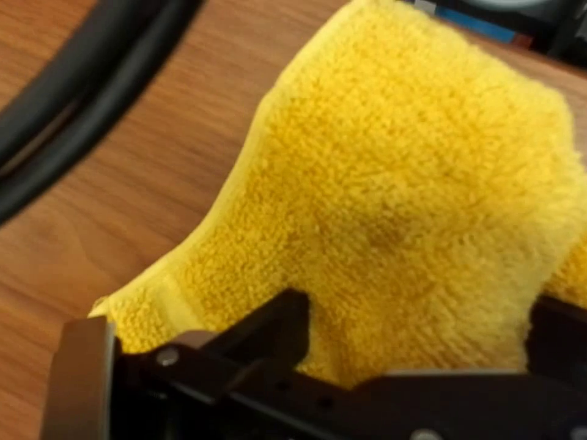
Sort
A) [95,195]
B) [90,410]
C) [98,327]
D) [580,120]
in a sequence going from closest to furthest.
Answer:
1. [90,410]
2. [98,327]
3. [580,120]
4. [95,195]

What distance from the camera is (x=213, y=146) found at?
160mm

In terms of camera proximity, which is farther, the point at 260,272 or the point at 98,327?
the point at 260,272

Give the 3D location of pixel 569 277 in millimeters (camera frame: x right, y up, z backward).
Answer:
(79, -16, -124)

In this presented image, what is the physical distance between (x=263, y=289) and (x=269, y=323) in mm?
25

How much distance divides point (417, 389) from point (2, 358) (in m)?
0.158

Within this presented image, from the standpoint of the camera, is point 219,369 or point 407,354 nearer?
point 219,369

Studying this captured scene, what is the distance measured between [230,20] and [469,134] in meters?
0.092

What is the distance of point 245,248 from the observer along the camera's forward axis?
0.484 feet

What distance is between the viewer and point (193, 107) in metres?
0.162

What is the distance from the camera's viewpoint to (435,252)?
0.130 metres

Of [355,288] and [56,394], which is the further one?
[355,288]

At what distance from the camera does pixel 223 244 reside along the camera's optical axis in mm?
149

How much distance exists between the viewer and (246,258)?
0.148 m

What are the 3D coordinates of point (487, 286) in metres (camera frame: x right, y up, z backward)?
(0.055, -0.019, -0.125)

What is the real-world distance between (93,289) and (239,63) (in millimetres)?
96

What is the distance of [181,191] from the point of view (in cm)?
16.1

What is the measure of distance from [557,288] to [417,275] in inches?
1.57

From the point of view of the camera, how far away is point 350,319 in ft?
0.460

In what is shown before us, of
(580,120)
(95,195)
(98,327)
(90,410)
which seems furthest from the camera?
(95,195)

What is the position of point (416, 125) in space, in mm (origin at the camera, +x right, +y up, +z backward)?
(37, 28, -132)

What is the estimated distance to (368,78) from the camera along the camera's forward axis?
0.137 metres
